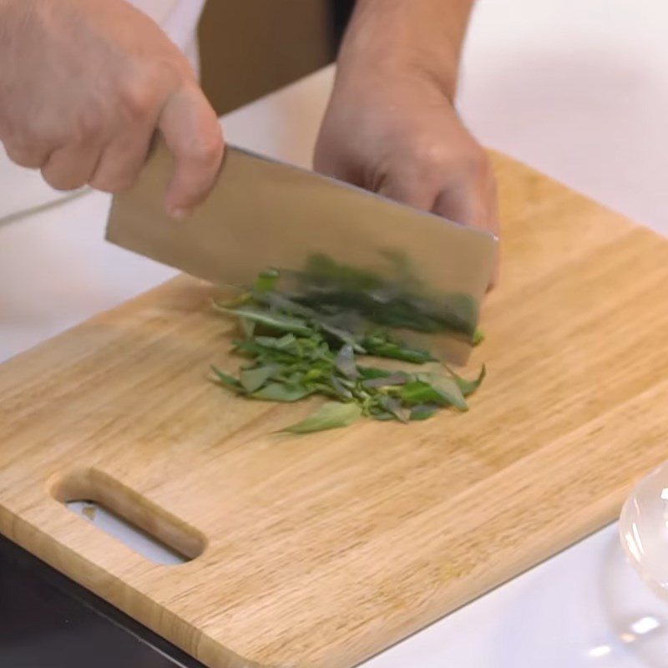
Looking at this photo, what's the depth of the green herb leaf at x=272, y=320? A rough figure will do.
=> I'd estimate 1181 mm.
what is distance of the cleaver knife to the camera
A rough figure will do.
=> Roughly 1171 mm.
Find the distance between the point at x=92, y=249 and the camera. A rough figure will do.
=> I'd estimate 1304 mm.
Depth estimate for the pile of chopped greens, please. A rough figure will do.
=> Somewhere near 1186 mm.
